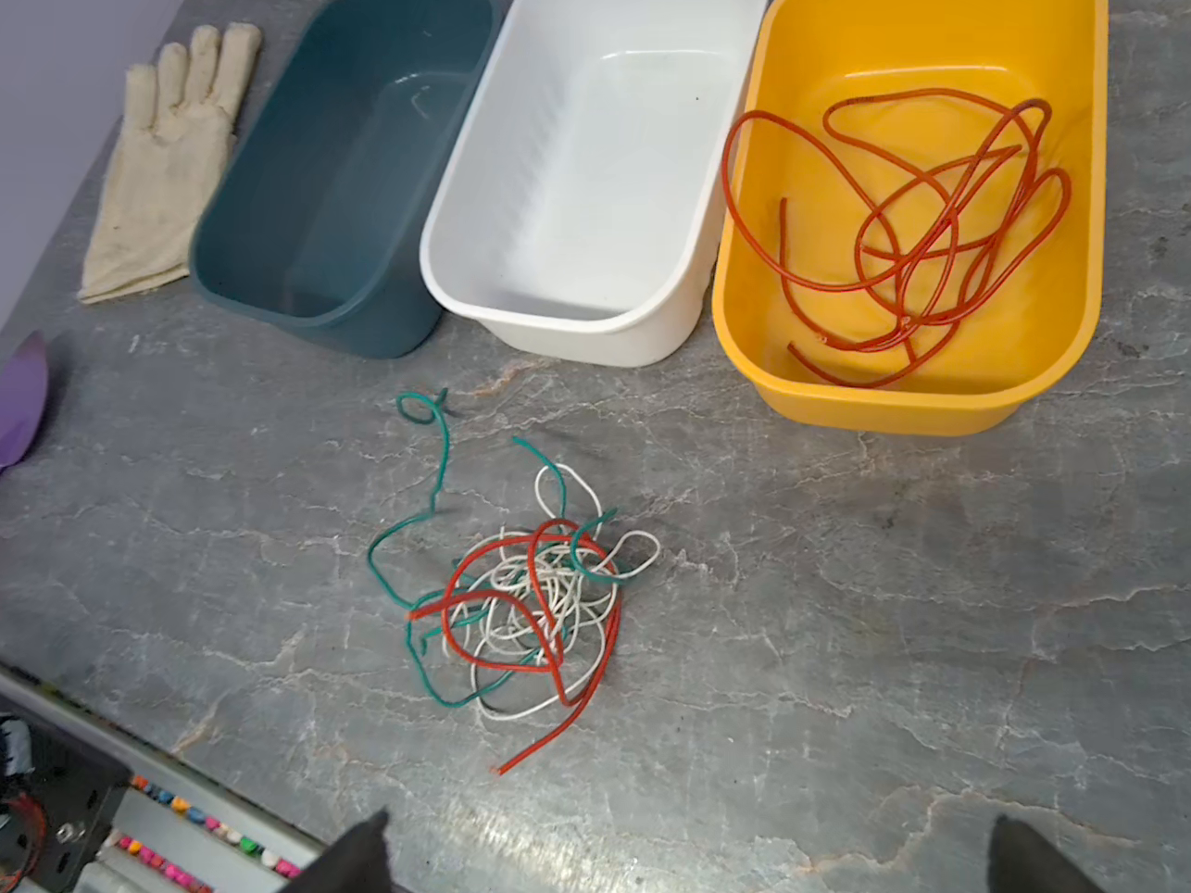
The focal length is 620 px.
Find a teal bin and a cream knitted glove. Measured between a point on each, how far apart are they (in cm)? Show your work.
Teal bin: pixel (304, 250), depth ≈ 45.7 cm
Cream knitted glove: pixel (181, 103), depth ≈ 54.9 cm
Difference in the image plane ≈ 22.7 cm
Depth difference = 54.9 - 45.7 = 9.2 cm
Total distance = √(difference in the image plane² + depth difference²) = √(22.7² + 9.2²) = 24.5 cm
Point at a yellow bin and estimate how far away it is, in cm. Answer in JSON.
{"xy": [1002, 33], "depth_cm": 34.4}
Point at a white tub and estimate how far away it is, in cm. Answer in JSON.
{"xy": [570, 238], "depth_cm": 40.8}
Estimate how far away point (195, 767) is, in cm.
37.5
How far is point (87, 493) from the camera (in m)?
0.460
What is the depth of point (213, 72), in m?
0.548
